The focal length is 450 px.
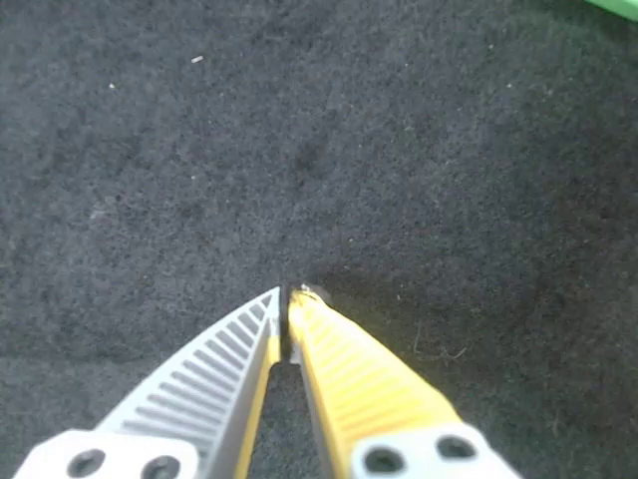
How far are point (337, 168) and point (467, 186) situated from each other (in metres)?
0.04

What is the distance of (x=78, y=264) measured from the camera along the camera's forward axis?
13.3cm

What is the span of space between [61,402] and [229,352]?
7.7 cm

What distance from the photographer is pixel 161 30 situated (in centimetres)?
12.2

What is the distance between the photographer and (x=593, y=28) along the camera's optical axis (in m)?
0.12

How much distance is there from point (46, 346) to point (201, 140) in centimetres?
7.9

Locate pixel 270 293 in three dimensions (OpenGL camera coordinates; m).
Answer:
(-0.010, -0.016, -0.124)

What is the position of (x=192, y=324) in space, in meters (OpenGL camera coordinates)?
(-0.034, -0.027, -0.135)

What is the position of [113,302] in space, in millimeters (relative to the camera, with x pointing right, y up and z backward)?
(-58, -20, -135)

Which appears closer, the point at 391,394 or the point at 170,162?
the point at 391,394

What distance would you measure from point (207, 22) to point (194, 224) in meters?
0.06

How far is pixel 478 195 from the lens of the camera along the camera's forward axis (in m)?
0.13

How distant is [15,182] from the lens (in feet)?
0.43

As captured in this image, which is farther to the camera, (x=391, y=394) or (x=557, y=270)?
(x=557, y=270)

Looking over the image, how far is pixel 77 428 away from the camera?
14.1 cm

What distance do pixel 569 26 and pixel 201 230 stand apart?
4.49 inches

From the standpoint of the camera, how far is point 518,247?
130 mm

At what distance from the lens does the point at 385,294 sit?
132mm

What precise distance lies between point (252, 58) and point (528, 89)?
0.246ft

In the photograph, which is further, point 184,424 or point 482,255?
point 482,255

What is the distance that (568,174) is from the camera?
12.6 cm
